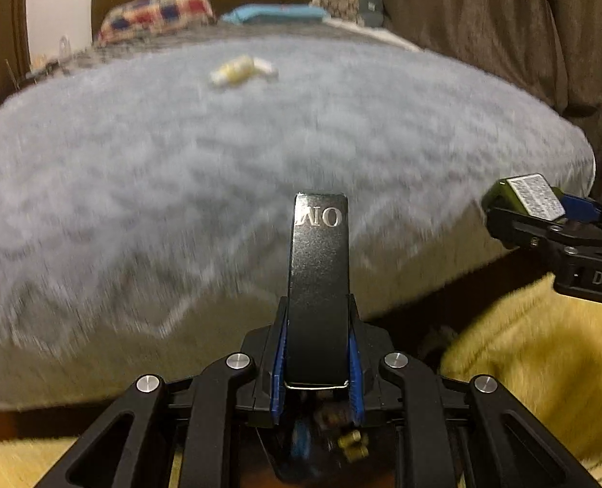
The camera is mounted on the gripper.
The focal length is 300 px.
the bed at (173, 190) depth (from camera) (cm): 19.4
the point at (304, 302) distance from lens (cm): 10.0
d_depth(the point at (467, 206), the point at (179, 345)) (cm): 5.2
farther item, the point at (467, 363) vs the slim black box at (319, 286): point at (467, 363)
